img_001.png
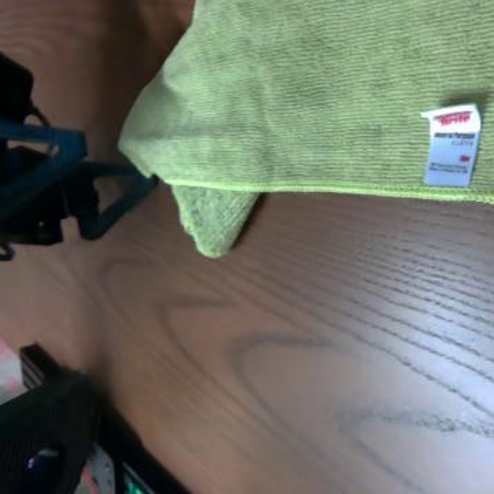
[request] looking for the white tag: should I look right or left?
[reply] Right.
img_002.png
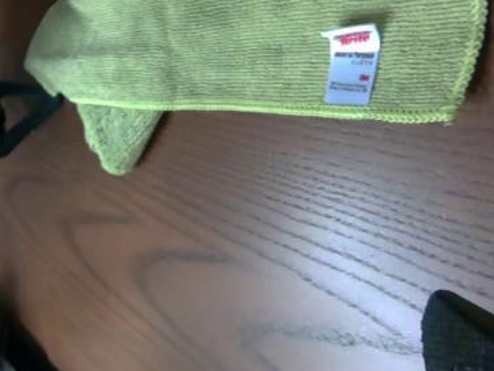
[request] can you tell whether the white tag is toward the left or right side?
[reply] Right.
